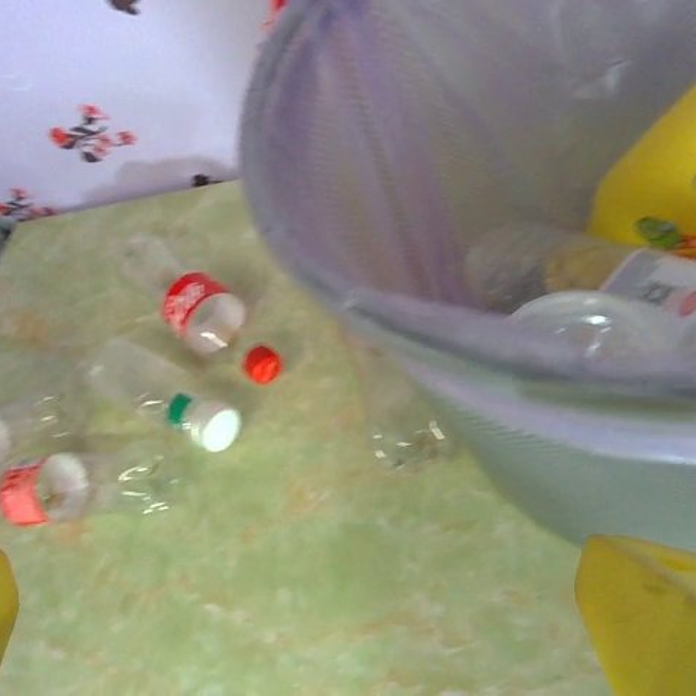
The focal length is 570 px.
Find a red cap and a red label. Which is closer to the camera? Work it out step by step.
Red cap: pixel (261, 361), depth ≈ 46.1 cm
Red label: pixel (195, 289), depth ≈ 50.8 cm
Compare the depths: 46.1 < 50.8
Answer: red cap
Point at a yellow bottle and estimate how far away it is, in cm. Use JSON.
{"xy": [672, 195], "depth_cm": 26.3}
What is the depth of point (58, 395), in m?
0.621
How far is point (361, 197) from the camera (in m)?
0.254
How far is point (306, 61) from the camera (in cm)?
22.4
